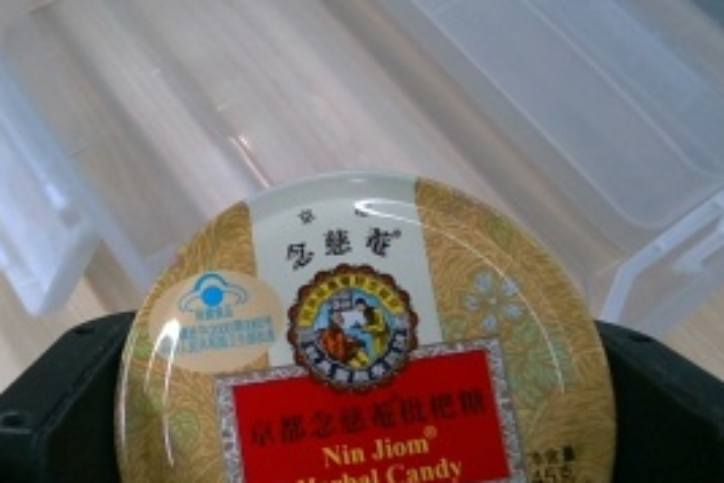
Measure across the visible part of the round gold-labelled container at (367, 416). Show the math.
Physical size ≈ 6.6 cm
Opposite edges: (120, 401), (611, 401)
Apparent size = 611 - 120 = 491 px
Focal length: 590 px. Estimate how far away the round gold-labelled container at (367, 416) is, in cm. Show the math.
Depth = focal length * physical size / apparent size = 590 * 6.6 / 491 = 7.9 cm
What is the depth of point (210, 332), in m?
0.08
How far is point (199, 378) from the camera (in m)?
0.08
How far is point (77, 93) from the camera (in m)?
0.30
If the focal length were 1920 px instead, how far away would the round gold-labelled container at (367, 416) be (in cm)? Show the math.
Depth = focal length * physical size / apparent size = 1920 * 6.6 / 491 = 25.8 cm
